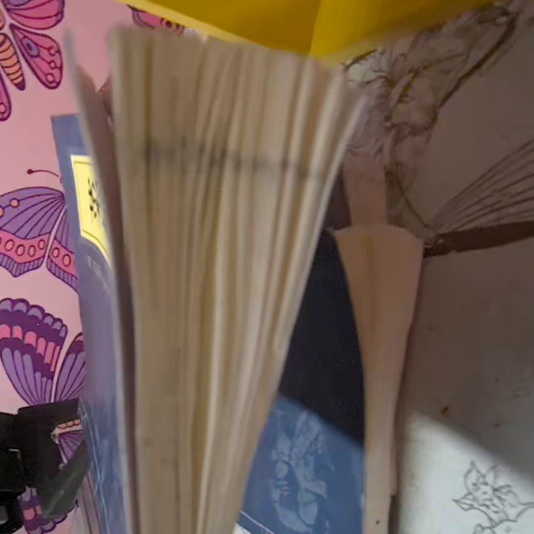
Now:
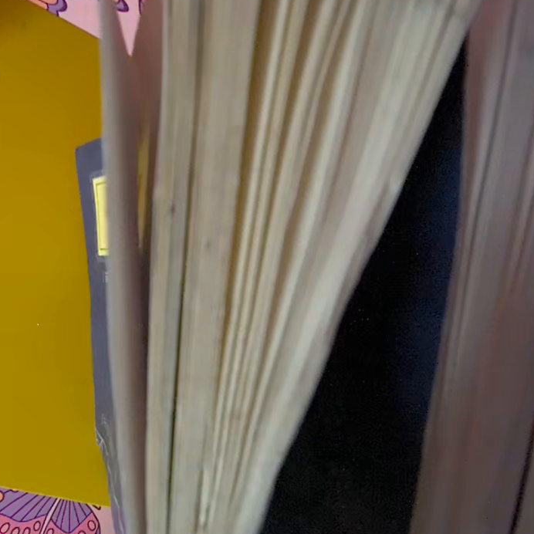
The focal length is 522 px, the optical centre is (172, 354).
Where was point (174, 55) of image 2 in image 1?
moved
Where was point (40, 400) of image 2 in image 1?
out of view
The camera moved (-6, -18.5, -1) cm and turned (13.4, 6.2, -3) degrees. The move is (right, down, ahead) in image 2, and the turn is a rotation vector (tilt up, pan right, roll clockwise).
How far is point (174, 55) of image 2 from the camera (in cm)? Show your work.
Match in image 1: it moved, so can't triangulate
Depth ≈ 6.4 cm
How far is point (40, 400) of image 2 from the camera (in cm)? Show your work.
Match in image 1: out of view, so can't triangulate
Depth ≈ 24.3 cm
